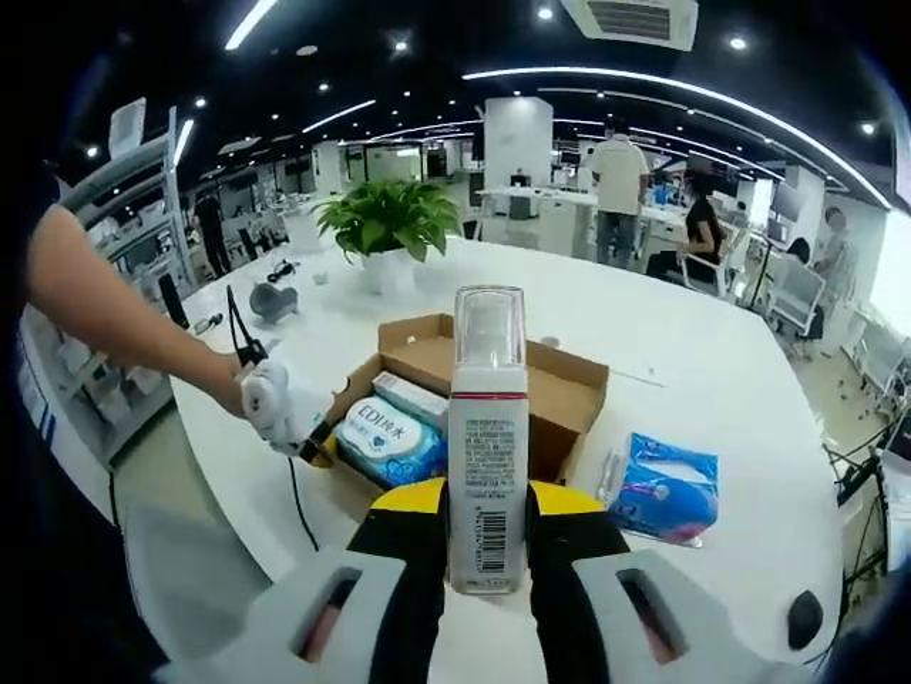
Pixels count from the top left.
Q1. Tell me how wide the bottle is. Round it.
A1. 1in

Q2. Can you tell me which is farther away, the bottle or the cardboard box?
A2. the cardboard box

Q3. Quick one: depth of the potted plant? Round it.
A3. 25in

